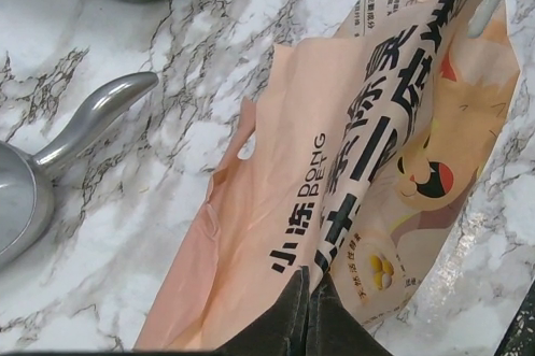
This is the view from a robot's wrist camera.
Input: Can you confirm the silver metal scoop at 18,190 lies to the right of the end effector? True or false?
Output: false
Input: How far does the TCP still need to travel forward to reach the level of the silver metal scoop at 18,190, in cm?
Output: Close to 12.8 centimetres.
